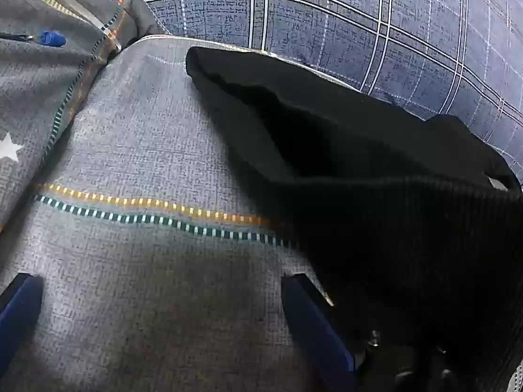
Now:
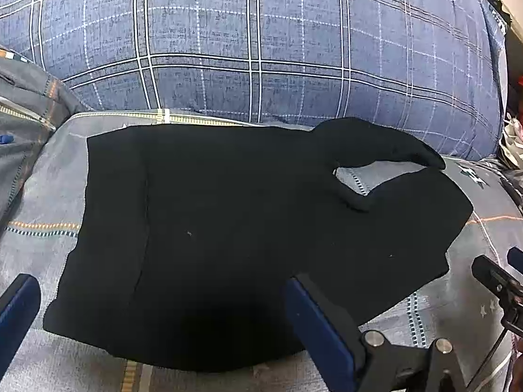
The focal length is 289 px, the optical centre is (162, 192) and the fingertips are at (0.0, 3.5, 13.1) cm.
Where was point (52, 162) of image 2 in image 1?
[124, 89]
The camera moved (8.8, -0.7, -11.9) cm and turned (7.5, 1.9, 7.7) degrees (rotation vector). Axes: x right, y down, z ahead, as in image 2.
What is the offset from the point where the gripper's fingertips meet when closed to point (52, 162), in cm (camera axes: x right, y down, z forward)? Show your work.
In image 1: (124, 89)
Lens distortion: too large to triangulate
Estimated depth ≈ 31.9 cm
Right of the camera ≈ -12.8 cm
Down from the camera ≈ -3.5 cm
Offset = (right, down, depth) - fingertips = (-12.8, -3.5, 31.9) - (0.0, 3.5, 13.1) = (-12.8, -7.0, 18.8) cm
Would closing now pinch that exact spot? no
